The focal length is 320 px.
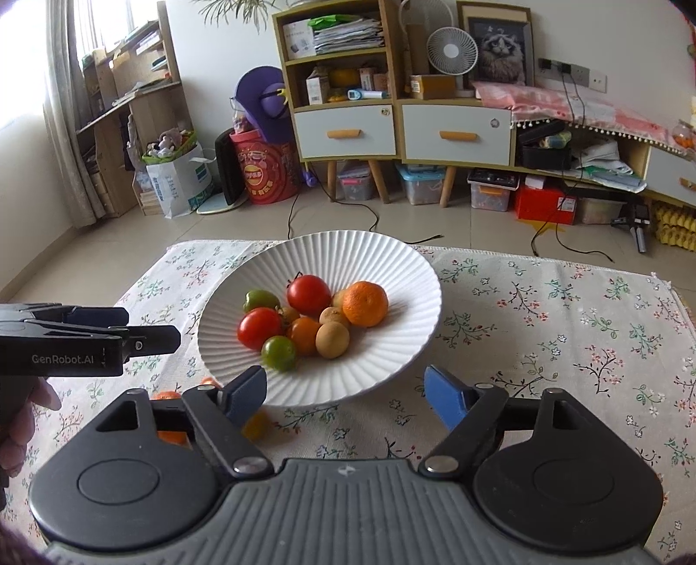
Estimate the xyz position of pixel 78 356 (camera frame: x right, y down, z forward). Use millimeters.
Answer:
(-124, 28, 110)

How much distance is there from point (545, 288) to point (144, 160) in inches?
67.26

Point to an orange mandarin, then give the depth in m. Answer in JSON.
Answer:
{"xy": [364, 303], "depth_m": 0.255}

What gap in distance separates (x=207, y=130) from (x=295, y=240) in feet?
5.123

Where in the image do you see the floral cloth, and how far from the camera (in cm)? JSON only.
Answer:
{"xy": [566, 313], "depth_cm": 26.8}

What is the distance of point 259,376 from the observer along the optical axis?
11.9 centimetres

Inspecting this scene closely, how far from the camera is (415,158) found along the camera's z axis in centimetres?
103.5

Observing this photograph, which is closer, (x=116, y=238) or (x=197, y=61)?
(x=197, y=61)

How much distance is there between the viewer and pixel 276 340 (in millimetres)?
237

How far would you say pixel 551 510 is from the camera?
0.123 ft

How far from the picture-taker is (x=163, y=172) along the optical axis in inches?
51.87

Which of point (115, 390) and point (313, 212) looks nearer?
point (115, 390)

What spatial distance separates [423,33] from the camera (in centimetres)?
82.1

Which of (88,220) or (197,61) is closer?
(197,61)

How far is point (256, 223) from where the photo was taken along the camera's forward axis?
4.127 ft

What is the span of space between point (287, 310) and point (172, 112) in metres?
1.815

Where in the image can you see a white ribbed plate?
[383,278]

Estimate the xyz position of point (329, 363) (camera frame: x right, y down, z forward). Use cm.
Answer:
(-1.2, 5.3, 24.7)

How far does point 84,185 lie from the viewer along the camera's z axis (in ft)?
5.086

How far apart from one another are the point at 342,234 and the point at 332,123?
0.875 m
